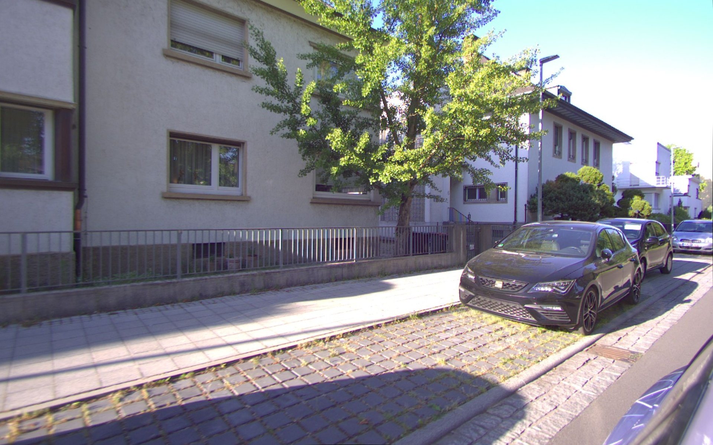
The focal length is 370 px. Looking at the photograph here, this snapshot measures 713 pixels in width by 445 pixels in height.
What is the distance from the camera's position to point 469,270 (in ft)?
18.3

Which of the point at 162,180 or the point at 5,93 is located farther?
the point at 162,180

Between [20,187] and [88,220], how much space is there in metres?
1.43

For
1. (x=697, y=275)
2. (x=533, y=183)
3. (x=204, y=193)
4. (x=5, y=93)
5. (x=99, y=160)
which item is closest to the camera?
(x=5, y=93)

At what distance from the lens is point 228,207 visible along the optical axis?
926 centimetres

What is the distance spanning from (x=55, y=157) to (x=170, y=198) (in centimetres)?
225

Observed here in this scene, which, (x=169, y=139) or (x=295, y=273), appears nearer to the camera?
(x=295, y=273)

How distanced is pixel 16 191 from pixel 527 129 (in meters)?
21.0

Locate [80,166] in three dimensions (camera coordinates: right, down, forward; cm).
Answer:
(-531, -98, 720)

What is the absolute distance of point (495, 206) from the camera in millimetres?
21511

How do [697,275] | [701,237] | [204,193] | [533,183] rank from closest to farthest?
[204,193]
[697,275]
[701,237]
[533,183]

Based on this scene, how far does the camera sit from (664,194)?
41202 millimetres

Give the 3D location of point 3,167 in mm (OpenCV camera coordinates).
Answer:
(-6275, -878, 6640)

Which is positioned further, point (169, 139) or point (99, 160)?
point (169, 139)

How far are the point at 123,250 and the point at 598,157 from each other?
30931 mm

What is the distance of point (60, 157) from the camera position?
6447mm

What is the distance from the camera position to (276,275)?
6.84 metres

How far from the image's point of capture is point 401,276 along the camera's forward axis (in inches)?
331

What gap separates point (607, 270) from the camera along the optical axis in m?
5.26

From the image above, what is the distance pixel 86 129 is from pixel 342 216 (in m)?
6.78

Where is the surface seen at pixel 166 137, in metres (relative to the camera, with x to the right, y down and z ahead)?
(-4.19, -1.77, 8.32)

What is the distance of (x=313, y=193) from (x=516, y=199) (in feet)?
46.1

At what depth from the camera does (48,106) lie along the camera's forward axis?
646cm
